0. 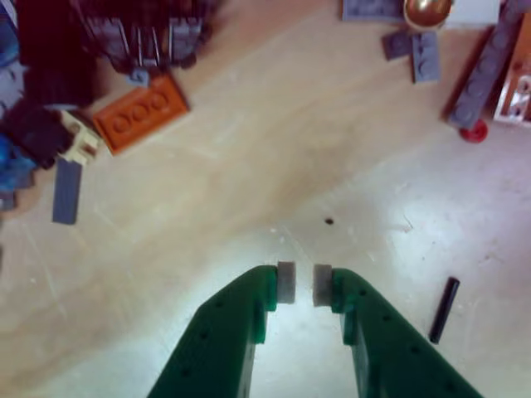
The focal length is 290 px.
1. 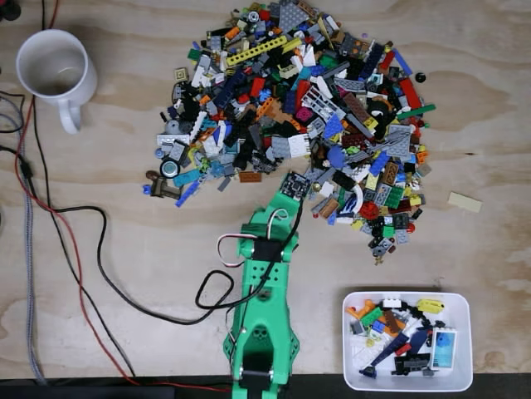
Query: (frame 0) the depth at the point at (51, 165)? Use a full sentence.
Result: The scene depth at the point at (51, 165) is 19.3 centimetres.
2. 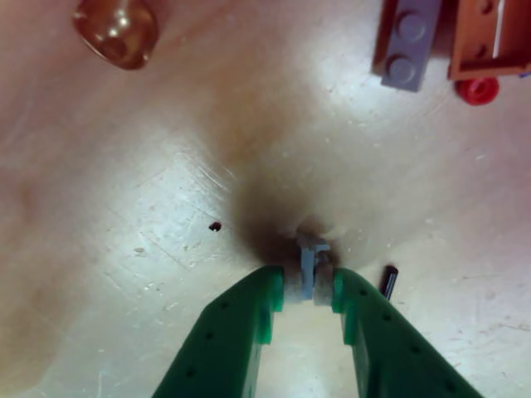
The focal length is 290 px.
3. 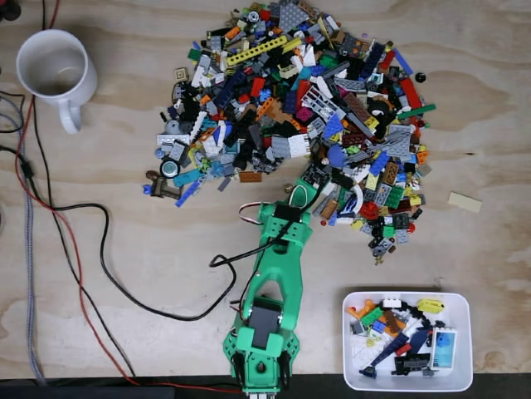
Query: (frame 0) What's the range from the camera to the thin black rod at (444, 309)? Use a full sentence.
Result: The camera is separated from the thin black rod at (444, 309) by 18.2 centimetres.
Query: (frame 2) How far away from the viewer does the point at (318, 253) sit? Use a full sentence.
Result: The distance from the camera to the point at (318, 253) is 13.8 centimetres.
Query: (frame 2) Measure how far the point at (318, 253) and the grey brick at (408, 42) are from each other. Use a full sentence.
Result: The vector from the point at (318, 253) to the grey brick at (408, 42) has a length of 9.2 centimetres.
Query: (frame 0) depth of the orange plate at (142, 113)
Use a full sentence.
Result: The camera is separated from the orange plate at (142, 113) by 18.6 centimetres.
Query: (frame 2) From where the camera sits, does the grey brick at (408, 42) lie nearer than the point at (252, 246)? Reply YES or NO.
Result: YES
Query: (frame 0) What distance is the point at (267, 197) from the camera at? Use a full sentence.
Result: The z-distance from the camera to the point at (267, 197) is 18.5 centimetres.
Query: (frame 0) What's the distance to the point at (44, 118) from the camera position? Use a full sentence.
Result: The camera sees the point at (44, 118) at a depth of 17.8 centimetres.
